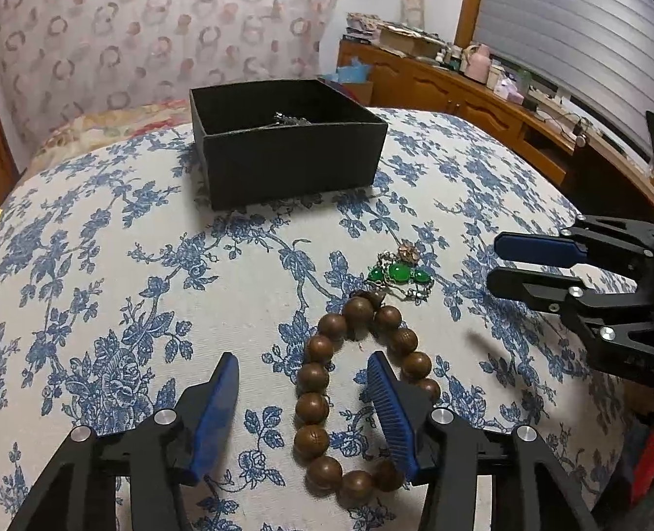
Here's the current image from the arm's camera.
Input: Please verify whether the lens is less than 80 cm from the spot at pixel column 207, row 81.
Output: No.
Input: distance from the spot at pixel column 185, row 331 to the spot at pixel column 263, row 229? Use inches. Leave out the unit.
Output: 3
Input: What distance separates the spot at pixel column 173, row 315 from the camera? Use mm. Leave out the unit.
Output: 137
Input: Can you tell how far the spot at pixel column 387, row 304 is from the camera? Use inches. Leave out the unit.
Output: 6
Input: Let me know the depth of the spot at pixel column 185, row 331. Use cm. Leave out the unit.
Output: 13
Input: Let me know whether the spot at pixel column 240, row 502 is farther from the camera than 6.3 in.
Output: No.
